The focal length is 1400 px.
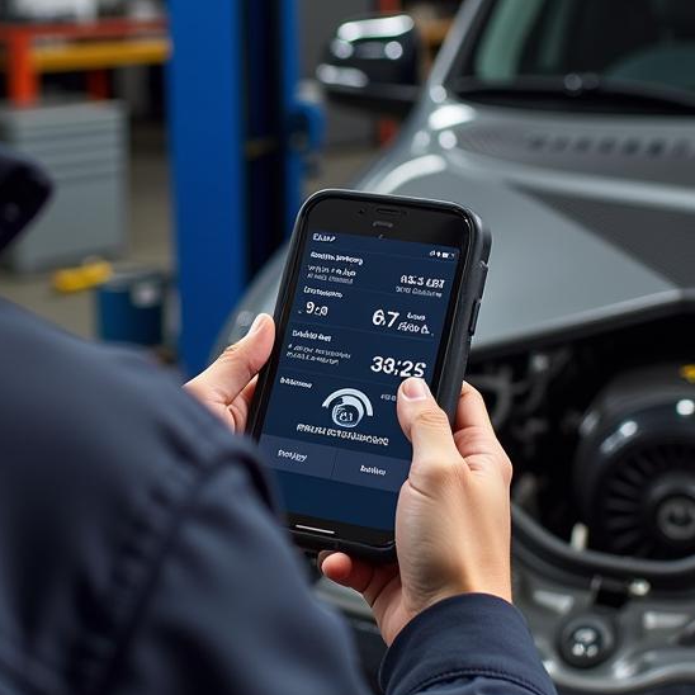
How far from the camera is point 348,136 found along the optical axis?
1083 cm

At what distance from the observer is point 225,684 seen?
1.75ft

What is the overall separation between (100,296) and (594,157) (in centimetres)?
281

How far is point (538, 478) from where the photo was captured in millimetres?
1969

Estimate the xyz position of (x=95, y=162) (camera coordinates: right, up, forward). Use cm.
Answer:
(-124, 91, 682)

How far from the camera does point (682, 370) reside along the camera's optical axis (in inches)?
73.3

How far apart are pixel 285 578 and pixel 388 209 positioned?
83cm

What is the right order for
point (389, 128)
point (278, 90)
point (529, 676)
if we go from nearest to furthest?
point (529, 676), point (278, 90), point (389, 128)

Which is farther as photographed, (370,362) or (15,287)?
(15,287)

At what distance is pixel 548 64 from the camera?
2.70 m

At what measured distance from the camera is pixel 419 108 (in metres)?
2.55

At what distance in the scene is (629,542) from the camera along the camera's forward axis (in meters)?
1.77

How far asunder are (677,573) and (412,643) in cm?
83

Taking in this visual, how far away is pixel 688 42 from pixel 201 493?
2.39 metres

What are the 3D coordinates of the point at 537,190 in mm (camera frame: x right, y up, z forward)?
(274, 227, 2041)

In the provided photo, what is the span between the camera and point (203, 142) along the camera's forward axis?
373 centimetres

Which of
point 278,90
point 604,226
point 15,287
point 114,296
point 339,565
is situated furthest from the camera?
point 15,287

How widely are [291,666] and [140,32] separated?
29.4 ft

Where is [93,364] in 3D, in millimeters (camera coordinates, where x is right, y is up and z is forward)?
(-102, -7, 561)

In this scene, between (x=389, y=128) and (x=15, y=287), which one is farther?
(x=389, y=128)

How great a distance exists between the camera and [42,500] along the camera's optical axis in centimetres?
52

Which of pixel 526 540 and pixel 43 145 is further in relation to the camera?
pixel 43 145

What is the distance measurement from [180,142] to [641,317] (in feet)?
7.42
